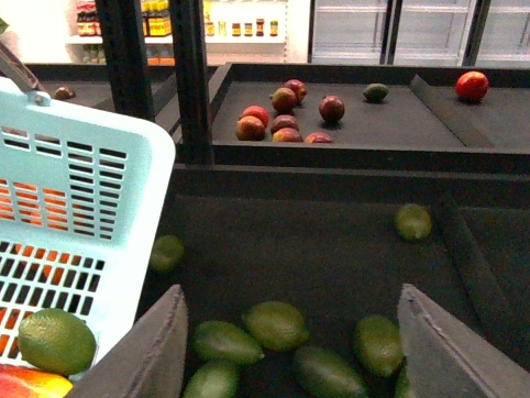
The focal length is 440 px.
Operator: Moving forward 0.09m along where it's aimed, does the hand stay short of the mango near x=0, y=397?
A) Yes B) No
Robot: A) Yes
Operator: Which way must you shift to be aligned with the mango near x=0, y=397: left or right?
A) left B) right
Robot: A) left
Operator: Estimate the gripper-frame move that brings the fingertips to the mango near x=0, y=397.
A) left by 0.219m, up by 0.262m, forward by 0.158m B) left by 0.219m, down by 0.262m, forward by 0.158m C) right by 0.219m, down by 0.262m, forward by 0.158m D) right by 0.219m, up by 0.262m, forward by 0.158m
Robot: B) left by 0.219m, down by 0.262m, forward by 0.158m
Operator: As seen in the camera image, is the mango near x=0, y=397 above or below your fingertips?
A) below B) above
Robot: A) below
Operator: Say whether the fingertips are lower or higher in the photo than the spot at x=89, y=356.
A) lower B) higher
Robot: B) higher
